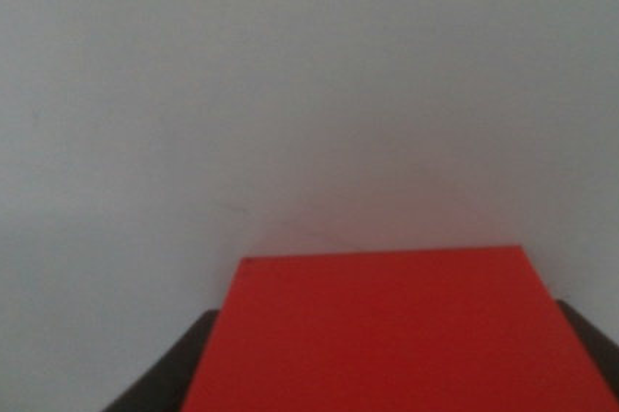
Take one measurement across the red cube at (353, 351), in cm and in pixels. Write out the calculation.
Real size: about 5.4 cm
Edges: (205, 351), (584, 351)
Size in pixels = 584 - 205 = 379 px
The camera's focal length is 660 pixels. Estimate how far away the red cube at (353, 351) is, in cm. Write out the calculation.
Depth = focal length * real size / size in pixels = 660 * 5.4 / 379 = 9.4 cm
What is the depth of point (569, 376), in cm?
8.8
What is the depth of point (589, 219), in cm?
12.0
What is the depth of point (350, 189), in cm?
11.6
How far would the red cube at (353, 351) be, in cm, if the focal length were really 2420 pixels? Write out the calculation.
Depth = focal length * real size / size in pixels = 2420 * 5.4 / 379 = 34.5 cm
